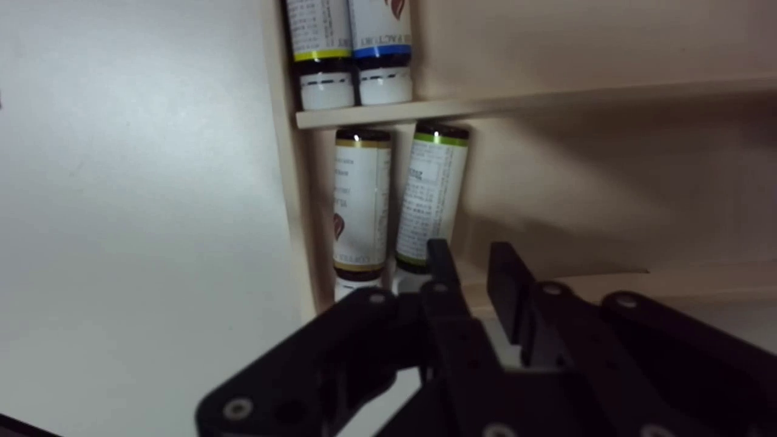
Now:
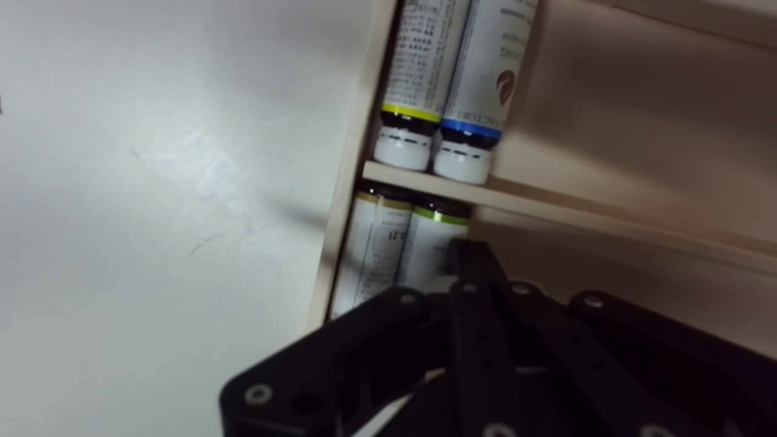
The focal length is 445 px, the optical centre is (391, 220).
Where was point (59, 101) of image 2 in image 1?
out of view
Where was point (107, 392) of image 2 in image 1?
out of view
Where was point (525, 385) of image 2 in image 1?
on the gripper
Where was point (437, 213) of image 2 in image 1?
moved
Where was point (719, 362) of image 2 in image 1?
on the gripper
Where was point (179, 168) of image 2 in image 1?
out of view
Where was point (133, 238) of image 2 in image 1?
out of view
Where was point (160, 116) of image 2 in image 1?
out of view
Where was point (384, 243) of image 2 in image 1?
moved
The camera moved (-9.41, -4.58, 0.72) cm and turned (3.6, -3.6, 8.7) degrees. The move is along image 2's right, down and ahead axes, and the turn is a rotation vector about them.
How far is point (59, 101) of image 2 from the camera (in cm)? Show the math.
Match in image 1: out of view, so can't triangulate
Depth ≈ 18.4 cm
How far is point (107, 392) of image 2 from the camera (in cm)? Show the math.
Match in image 1: out of view, so can't triangulate
Depth ≈ 20.9 cm
